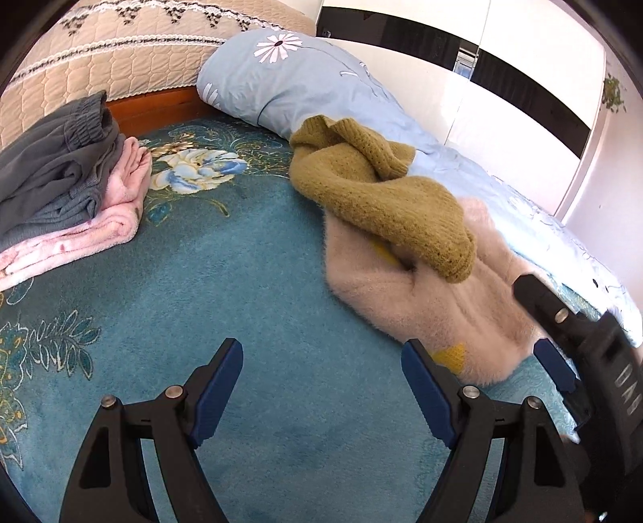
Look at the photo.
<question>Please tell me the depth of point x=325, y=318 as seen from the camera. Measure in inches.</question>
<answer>Approximately 8.1 in.</answer>
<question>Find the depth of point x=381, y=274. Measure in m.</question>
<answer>Approximately 0.213 m.</answer>
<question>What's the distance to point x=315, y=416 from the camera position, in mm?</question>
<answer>Approximately 144 mm.</answer>
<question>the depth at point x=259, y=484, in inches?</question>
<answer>Approximately 4.0 in.</answer>
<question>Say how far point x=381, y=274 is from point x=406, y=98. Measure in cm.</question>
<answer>Approximately 162.3 cm.</answer>
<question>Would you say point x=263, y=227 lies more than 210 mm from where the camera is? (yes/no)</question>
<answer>Yes.</answer>
